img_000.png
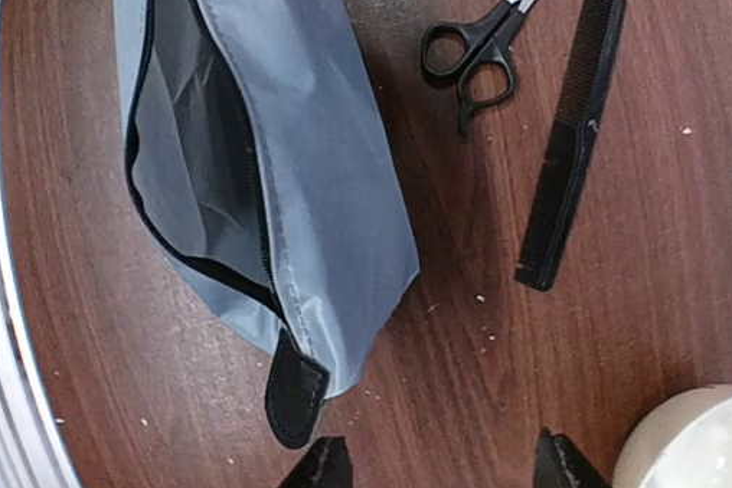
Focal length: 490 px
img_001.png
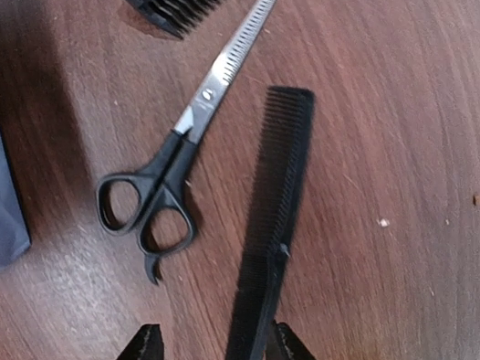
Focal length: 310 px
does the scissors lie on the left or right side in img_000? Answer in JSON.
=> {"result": "right"}
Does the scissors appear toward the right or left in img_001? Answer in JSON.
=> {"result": "left"}
